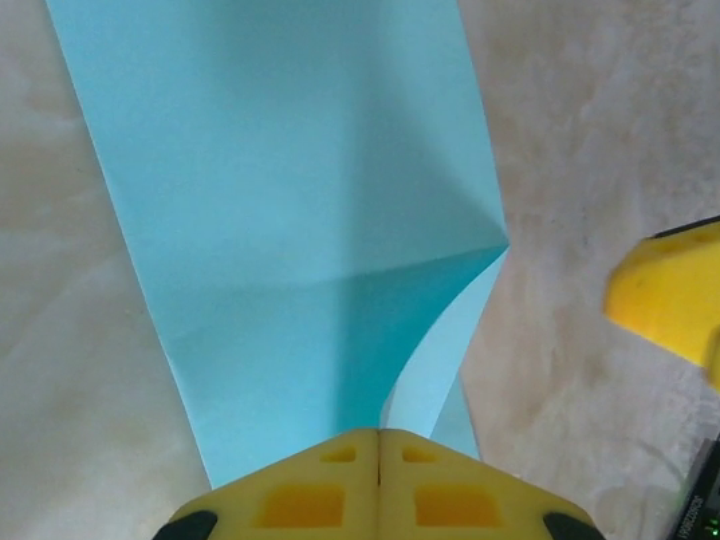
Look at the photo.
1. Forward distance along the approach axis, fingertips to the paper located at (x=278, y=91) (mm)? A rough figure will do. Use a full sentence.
The along-axis distance from the fingertips to the paper located at (x=278, y=91) works out to 74 mm.
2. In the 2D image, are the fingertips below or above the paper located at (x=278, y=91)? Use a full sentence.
The fingertips appear below the paper located at (x=278, y=91) in the 2D image.
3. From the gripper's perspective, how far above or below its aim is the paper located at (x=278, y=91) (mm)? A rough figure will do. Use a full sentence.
From the hand camera's perspective, the paper located at (x=278, y=91) is offset from the gripper centerline by 52 mm up.
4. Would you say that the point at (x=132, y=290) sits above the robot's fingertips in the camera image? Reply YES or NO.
YES.
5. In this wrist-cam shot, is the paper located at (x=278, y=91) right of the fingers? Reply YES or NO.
NO
